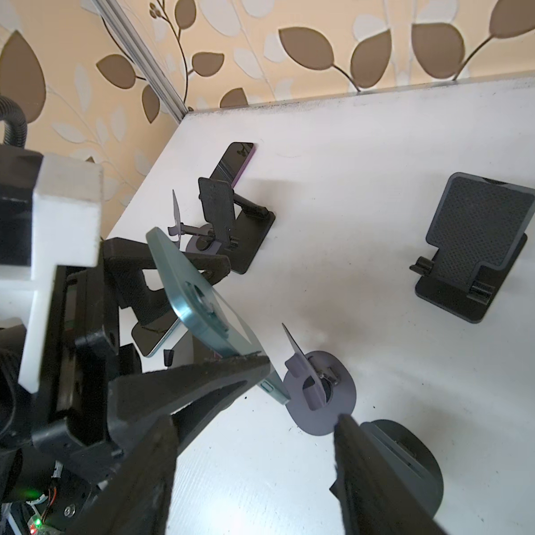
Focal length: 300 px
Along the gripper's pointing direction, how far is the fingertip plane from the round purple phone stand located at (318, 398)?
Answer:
17.8 cm
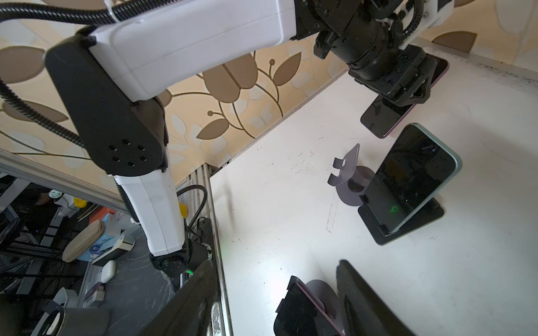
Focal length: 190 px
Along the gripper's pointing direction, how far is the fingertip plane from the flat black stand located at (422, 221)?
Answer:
17.4 cm
